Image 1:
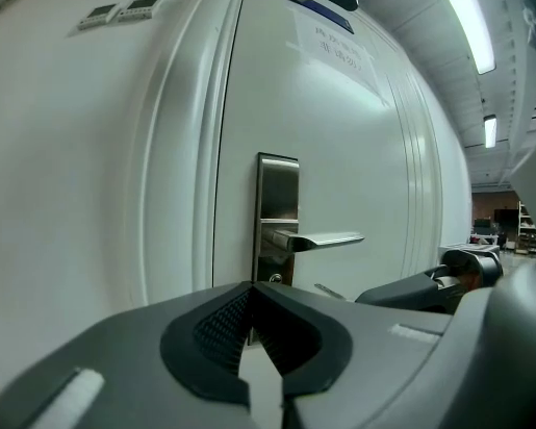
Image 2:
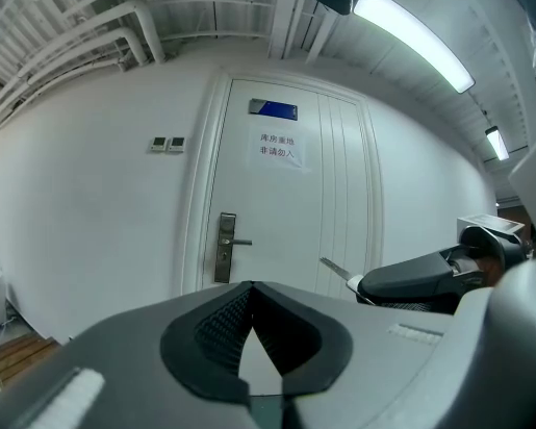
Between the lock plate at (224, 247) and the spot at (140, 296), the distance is 51 cm.
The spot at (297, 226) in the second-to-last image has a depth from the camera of 24 cm.
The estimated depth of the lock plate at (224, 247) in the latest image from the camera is 69 cm.
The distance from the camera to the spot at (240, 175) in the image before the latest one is 22 cm.
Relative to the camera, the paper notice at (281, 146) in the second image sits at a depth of 80 cm.
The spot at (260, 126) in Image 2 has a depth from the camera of 79 cm.
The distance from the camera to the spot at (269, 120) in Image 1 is 23 cm.
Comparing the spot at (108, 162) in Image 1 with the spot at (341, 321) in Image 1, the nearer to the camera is the spot at (341, 321) in Image 1.
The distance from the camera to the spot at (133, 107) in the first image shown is 14 cm.
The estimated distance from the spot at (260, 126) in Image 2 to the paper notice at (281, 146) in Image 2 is 16 cm.
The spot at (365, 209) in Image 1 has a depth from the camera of 32 cm.
